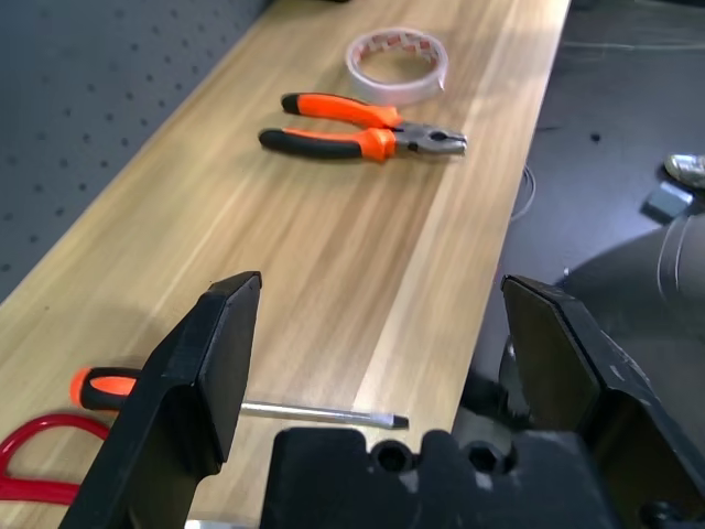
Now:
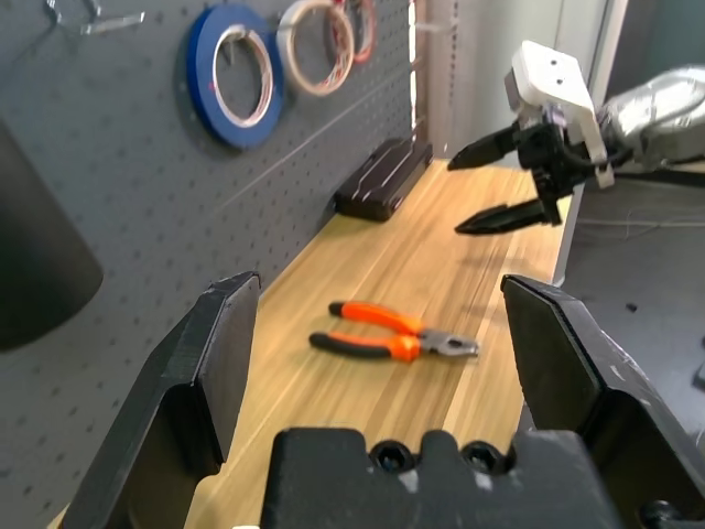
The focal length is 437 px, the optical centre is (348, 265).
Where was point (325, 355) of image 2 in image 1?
[280, 156]
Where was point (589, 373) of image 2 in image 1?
on the gripper
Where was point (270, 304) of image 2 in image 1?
[207, 101]
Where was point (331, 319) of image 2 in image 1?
[285, 114]
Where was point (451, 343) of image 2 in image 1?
[433, 136]
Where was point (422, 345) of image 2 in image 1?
[399, 139]
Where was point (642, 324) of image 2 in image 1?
[603, 155]
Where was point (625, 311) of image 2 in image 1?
[587, 141]
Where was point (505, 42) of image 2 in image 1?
out of view
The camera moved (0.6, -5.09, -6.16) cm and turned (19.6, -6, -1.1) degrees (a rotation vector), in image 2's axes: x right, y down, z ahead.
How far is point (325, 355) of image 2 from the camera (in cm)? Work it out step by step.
Same point in image 1: (280, 156)
Lens distortion: small
Corrected for the turn = (280, 156) rotated by (-19.6, 6, 1.1) degrees = (328, 307)
Parallax in y = 307 - 355 = -48 px
Pixels from centre = 307 - 265 = 42 px
Depth = (focal length × move down - pixels from centre × move ahead) / parallax = (437 × (-5.09) - 42 × (-6.16)) / (-48) = (-2224.33 - (-258.72)) / (-48) = -1965.61 / (-48) = 41.0 cm
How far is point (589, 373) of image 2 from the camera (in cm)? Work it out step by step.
Same point in image 1: it moves with the camera, so can't triangulate
Depth by eye ≈ 8.3 cm
